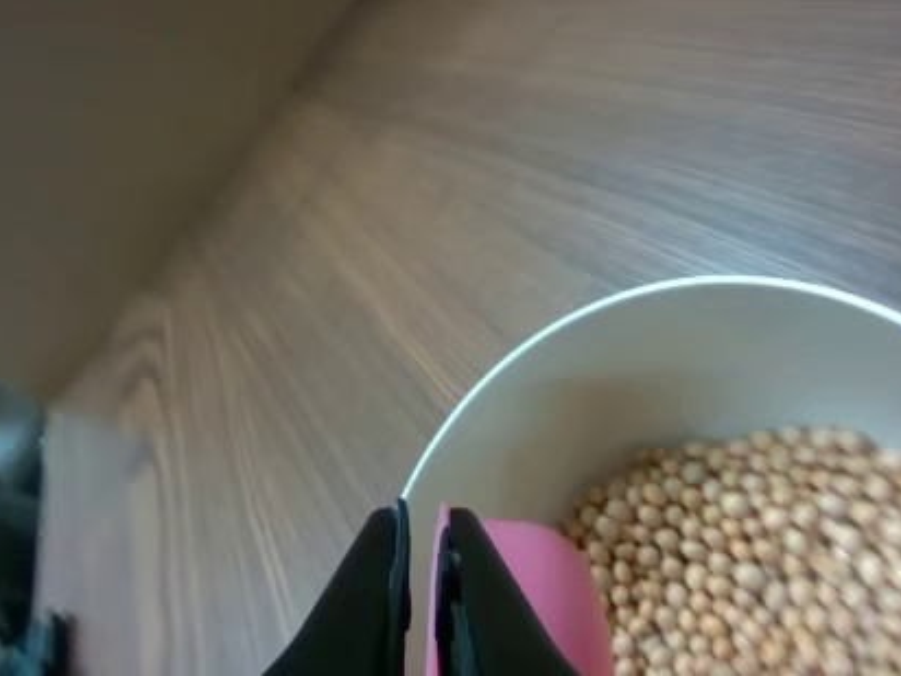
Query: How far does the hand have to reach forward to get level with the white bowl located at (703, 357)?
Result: 97mm along the approach axis.
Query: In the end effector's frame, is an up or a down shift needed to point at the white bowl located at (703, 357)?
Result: Move the gripper down.
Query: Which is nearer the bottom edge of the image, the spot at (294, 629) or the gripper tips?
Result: The spot at (294, 629) is closer to the bottom edge than the gripper tips.
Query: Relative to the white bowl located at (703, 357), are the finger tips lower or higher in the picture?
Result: In the picture, the finger tips appear lower than the white bowl located at (703, 357).
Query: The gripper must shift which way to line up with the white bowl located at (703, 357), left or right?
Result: Right, judging by the image.
